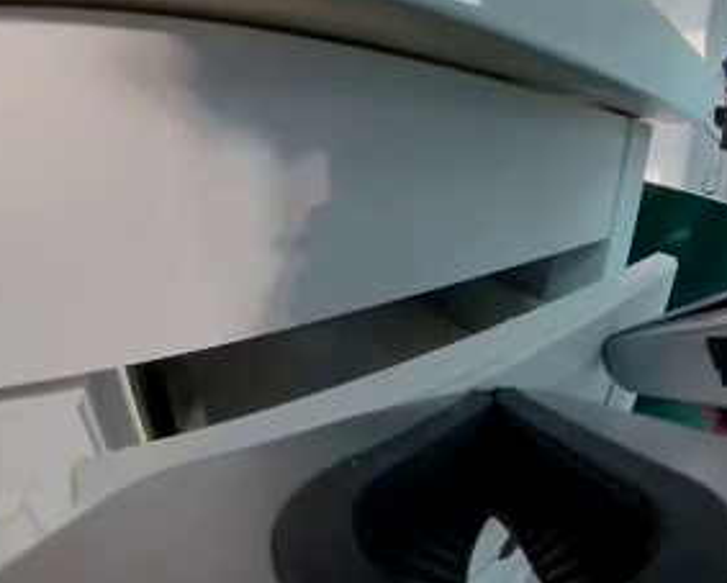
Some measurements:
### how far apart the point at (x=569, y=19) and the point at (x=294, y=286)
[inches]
About 5 inches

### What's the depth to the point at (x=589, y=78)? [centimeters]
About 12 centimeters

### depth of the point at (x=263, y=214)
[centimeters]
About 12 centimeters

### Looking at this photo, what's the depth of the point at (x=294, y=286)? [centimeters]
About 13 centimeters

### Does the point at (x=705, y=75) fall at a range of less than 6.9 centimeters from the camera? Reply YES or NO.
NO

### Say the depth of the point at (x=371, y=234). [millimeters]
About 138 millimeters

